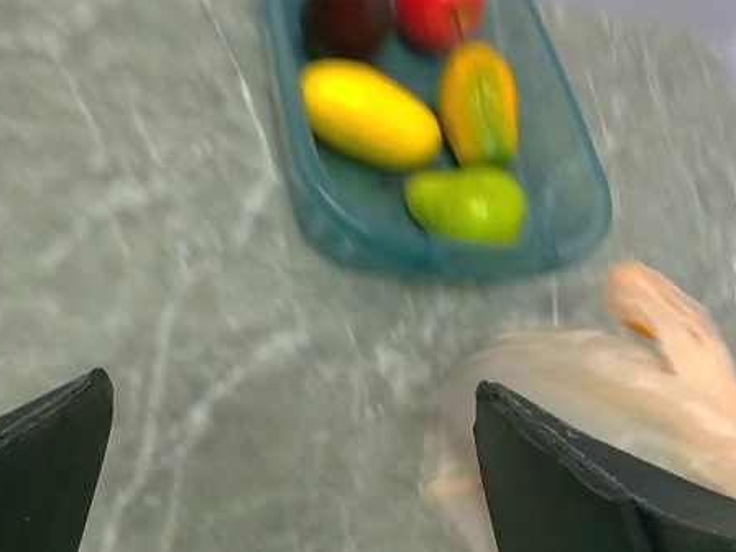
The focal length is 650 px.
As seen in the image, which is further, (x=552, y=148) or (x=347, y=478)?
(x=552, y=148)

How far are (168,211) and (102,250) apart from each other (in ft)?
0.179

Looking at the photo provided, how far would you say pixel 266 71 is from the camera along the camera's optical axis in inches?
20.89

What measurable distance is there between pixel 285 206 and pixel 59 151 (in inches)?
6.18

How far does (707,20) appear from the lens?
86.8cm

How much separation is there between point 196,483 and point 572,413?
0.214 m

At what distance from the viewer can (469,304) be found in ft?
1.638

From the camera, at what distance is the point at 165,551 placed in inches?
12.90

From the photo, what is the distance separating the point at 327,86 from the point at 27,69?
0.211 metres

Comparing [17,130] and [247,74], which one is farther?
[247,74]

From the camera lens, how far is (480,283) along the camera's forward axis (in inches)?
20.25

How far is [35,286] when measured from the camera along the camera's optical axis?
14.44 inches

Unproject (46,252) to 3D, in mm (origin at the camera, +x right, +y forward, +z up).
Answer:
(-197, 380, 15)

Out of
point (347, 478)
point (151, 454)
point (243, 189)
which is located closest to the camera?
point (151, 454)

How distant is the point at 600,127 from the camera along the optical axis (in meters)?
0.689

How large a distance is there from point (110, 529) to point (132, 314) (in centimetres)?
12.7

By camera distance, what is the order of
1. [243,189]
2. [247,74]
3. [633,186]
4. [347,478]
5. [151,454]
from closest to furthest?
[151,454]
[347,478]
[243,189]
[247,74]
[633,186]

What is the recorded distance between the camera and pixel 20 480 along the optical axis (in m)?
0.099

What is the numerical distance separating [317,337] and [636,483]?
0.348 m

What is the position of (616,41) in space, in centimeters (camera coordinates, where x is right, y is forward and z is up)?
(28.9, 78.9, 27.2)

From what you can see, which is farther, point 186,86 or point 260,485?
point 186,86

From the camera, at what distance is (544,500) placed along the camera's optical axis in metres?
0.104

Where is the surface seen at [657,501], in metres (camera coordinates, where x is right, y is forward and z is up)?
(0.036, 0.081, -0.028)
